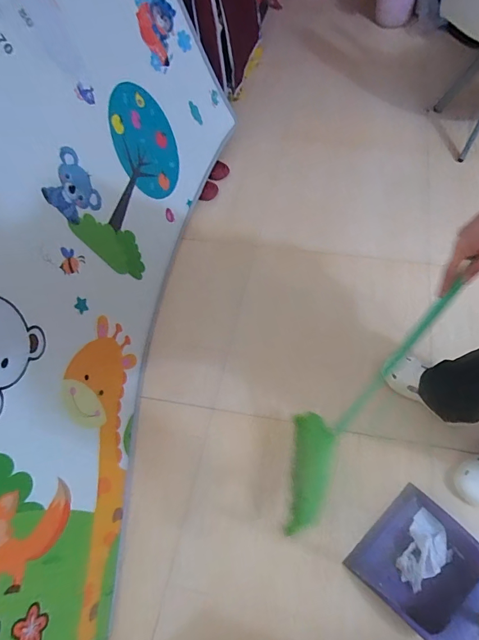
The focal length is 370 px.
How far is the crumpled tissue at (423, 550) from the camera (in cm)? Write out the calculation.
Endpoints: (443, 526), (399, 575)
True span ≈ 14.7 cm
Span in pixels = √((443 - 399)² + (575 - 526)²) = 66 px
Depth = focal length × true span / span in pixels = 370 × 14.7 / 66 = 82.4 cm
